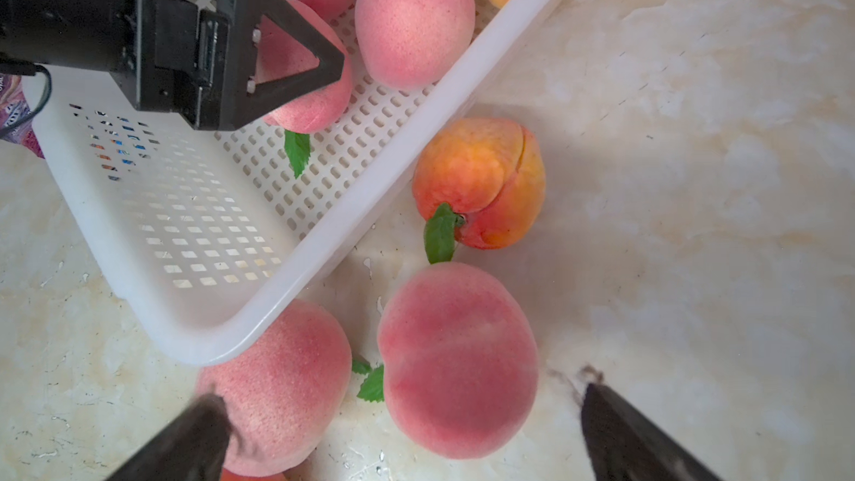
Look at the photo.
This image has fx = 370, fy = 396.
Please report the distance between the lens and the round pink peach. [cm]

15.5

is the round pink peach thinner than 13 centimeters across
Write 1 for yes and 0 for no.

1

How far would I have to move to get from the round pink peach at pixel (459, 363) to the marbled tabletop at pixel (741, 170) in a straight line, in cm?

19.7

